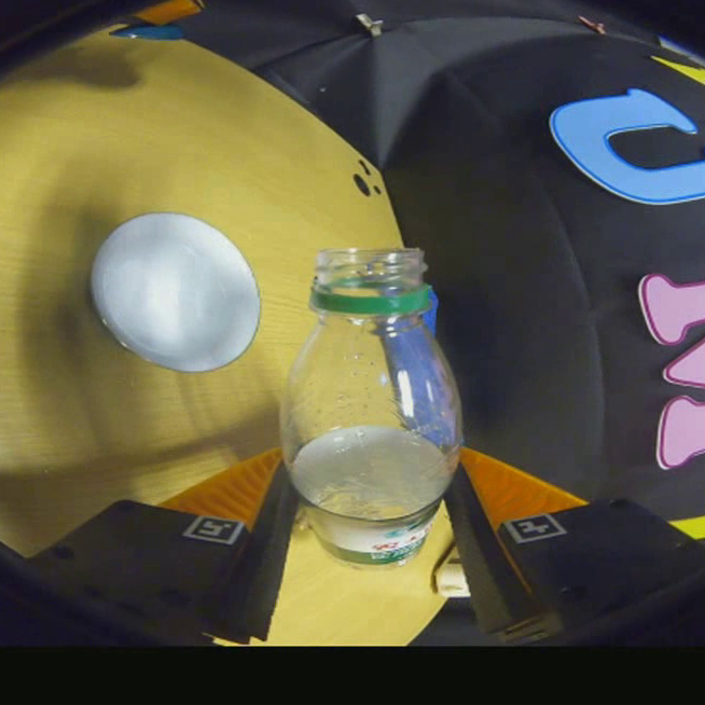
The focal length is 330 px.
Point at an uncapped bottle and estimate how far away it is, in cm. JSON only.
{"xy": [369, 403], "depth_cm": 9.5}
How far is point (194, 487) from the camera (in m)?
0.096
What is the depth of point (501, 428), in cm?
45.4
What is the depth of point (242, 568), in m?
0.055
